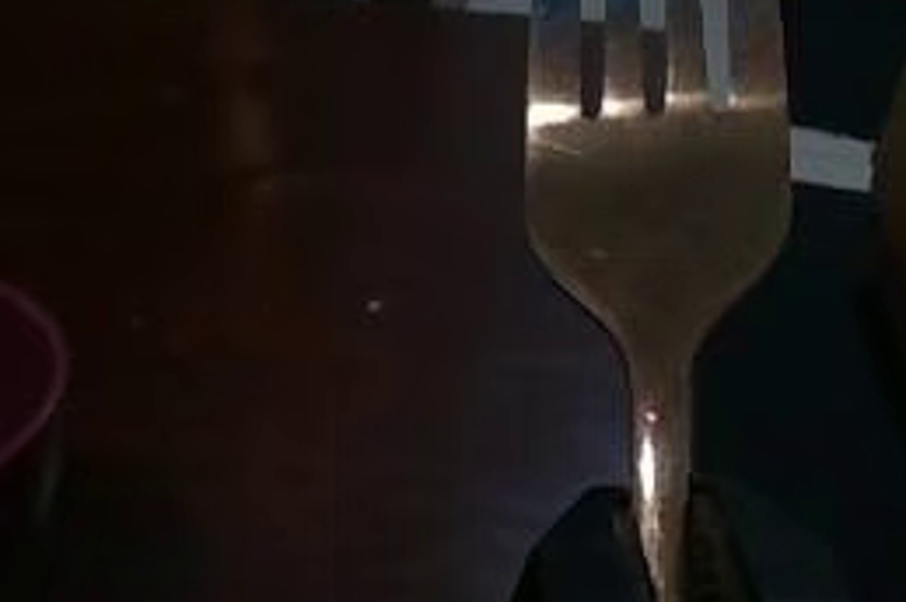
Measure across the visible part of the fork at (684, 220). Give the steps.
True size ≈ 2.2 cm
Opposite edges: (529, 220), (785, 220)
Apparent size = 785 − 529 = 256 px
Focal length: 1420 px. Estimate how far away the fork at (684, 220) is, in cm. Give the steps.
Distance = focal length × true size / apparent size = 1420 × 2.2 / 256 = 12.2 cm
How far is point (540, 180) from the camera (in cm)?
12.7
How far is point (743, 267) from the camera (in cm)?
12.2
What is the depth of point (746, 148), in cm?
12.7
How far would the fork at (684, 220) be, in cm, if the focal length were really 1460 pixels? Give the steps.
Distance = focal length × true size / apparent size = 1460 × 2.2 / 256 = 12.5 cm
